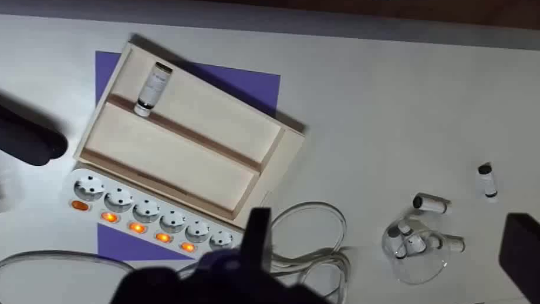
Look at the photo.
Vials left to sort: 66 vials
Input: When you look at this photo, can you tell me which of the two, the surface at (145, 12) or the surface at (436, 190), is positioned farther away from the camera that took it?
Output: surface at (436, 190)
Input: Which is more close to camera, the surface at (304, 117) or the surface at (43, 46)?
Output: surface at (43, 46)
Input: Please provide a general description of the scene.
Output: The photo looks down on a pale tabletop holding a divided wooden box, a power strip with lit orange switches, and some cables. Several small vials lie about, some of them in a clear round container on the right. Dark objects intrude at the edges of the view.
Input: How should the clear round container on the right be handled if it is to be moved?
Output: It should be lifted slowly and kept level so that the items inside do not spill out.
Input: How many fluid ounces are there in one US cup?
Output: Eight US fluid ounces.
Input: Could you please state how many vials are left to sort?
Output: There are 66 vials left to sort.
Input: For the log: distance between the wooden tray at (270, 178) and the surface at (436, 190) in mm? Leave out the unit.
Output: 336
